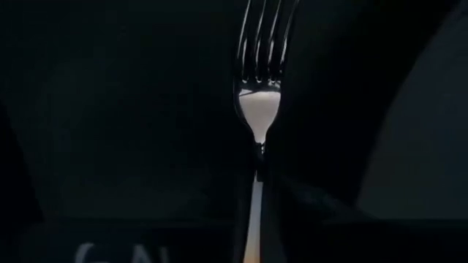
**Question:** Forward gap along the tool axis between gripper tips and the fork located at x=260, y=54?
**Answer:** Close to 0.5 cm.

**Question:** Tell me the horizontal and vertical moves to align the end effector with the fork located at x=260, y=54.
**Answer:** Approximately 0.0 cm right and 5.3 cm up.

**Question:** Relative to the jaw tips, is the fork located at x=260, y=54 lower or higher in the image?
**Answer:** The fork located at x=260, y=54 is higher in the image.

